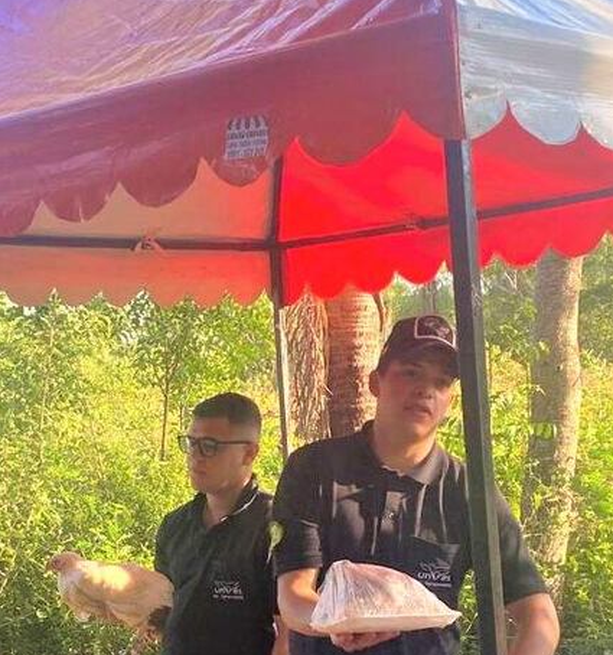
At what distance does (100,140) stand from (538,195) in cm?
217

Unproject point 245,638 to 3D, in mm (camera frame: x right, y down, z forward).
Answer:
(-168, 866, 3237)

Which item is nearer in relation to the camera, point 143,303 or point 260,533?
point 260,533

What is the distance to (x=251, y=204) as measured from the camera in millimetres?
4496

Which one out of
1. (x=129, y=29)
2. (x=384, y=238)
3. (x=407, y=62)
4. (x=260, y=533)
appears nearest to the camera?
(x=407, y=62)

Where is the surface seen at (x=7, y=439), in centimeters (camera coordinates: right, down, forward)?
(-213, 80, 822)

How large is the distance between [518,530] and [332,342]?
319 cm

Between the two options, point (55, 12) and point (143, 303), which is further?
point (143, 303)

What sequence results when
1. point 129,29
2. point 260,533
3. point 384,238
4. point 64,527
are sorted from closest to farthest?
point 129,29 → point 260,533 → point 384,238 → point 64,527

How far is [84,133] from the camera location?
91.1 inches

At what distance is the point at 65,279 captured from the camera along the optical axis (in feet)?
14.9

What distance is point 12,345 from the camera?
8.30m

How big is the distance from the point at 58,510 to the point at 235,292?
387cm

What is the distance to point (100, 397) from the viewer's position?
878cm

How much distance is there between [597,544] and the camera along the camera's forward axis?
691 centimetres

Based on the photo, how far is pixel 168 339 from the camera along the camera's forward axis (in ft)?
27.5

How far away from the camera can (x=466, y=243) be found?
200 centimetres

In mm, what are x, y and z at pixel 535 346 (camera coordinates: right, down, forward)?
(1411, 124, 7408)

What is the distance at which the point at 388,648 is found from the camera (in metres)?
2.69

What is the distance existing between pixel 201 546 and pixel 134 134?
1.48m

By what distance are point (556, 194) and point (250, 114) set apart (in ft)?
7.25

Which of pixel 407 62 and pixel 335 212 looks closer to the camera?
pixel 407 62

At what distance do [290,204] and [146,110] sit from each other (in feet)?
8.00
